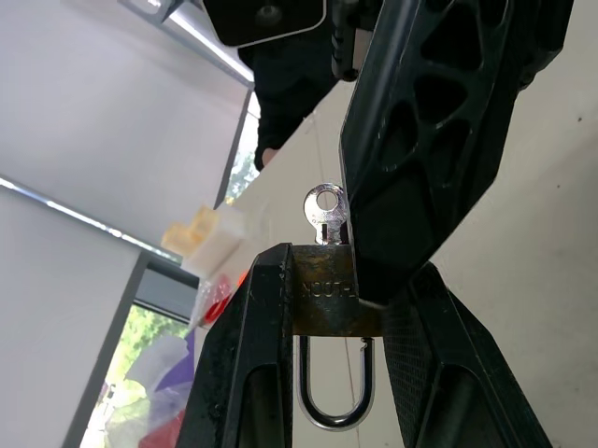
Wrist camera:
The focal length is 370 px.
camera to the point at x=404, y=242 distance pls
6.7 centimeters.
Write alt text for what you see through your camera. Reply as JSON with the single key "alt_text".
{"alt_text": "Black robot gripper fingers around a brass padlock with a key in it, above a pale surface, with windows and blurry colourful items in the background."}
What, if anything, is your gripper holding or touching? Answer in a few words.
A brass padlock
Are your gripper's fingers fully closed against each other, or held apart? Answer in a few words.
Held apart, partly open
